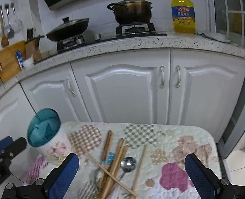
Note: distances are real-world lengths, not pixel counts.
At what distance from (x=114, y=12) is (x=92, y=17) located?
1.304 ft

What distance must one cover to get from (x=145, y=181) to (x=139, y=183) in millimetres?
16

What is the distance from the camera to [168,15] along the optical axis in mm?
774

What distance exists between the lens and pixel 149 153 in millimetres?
312

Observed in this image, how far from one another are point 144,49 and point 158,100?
25.9 cm

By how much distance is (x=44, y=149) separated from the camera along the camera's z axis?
0.842ft

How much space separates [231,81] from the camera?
456 mm

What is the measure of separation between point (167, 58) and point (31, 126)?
54.4 cm

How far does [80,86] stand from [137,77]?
0.941 ft

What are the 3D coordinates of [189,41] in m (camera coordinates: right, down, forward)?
(0.247, -0.235, 0.398)

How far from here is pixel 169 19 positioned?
79.0 cm

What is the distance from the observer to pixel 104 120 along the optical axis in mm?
718

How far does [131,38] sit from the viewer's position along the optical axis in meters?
0.454

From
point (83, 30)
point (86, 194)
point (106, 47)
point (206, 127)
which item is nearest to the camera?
point (86, 194)

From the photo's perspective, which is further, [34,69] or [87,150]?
[34,69]

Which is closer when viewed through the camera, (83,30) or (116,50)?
(116,50)

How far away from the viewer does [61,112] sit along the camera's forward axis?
727 millimetres

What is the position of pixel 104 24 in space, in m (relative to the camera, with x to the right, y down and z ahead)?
(-0.154, -0.633, 0.915)

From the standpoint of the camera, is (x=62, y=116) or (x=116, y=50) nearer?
(x=116, y=50)

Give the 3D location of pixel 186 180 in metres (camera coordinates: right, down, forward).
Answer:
(0.151, 0.184, 0.221)

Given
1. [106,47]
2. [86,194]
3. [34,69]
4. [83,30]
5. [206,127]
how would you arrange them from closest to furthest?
[86,194] < [106,47] < [34,69] < [206,127] < [83,30]

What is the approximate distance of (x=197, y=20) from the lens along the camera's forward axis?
0.753 meters

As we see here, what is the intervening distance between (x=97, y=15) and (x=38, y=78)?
0.691 meters
